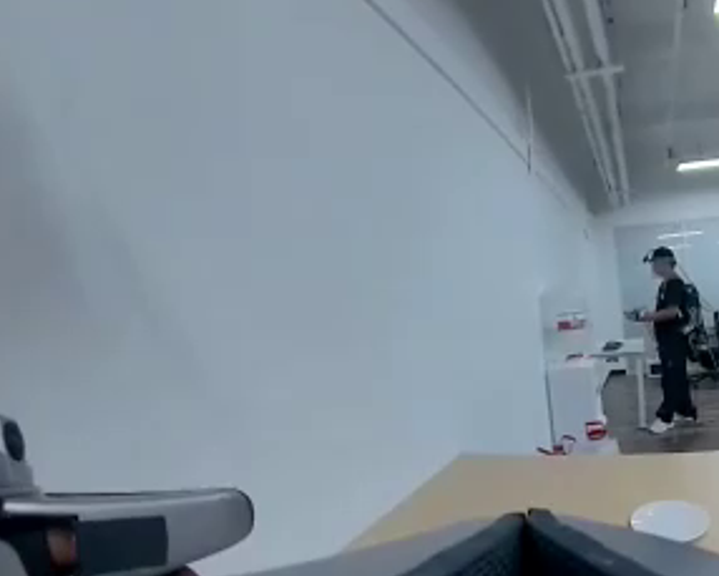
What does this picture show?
A gripper's-eye view of a room with a large white wall, part of a tan tabletop with a round white object on it, and a person in dark clothes standing near a white table in the background.
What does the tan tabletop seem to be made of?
It looks like wood or a wood-like laminate.
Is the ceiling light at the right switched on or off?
It is switched on.
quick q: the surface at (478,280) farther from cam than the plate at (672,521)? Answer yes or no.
yes
